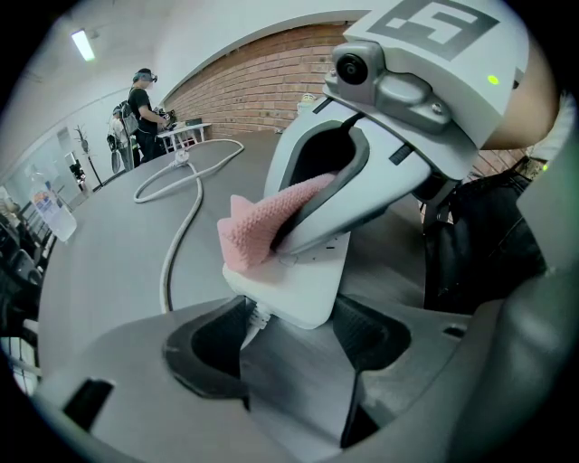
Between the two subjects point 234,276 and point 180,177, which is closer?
point 234,276

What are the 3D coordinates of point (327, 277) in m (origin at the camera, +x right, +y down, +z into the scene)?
(0.026, 0.034, 0.094)

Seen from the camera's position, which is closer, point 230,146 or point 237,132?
point 230,146

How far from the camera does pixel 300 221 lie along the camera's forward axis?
9.7 centimetres

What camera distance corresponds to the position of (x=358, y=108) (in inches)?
3.01

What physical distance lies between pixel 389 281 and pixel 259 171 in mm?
298

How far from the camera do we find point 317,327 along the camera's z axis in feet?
0.310

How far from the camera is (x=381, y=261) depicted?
0.467ft

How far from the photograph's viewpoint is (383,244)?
16.1cm

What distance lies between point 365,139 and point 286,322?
0.147 metres

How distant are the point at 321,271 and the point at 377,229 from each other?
0.457 feet

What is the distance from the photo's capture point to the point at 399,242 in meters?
0.166

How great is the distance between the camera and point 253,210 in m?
0.077

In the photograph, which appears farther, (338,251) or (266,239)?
(338,251)

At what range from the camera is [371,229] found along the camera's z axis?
180 millimetres

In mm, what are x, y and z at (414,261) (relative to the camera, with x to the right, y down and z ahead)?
(166, 43, 144)

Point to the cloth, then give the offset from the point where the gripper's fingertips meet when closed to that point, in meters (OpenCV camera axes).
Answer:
[261, 226], offset (-0.025, -0.055, -0.029)

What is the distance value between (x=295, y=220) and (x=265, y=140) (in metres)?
0.552
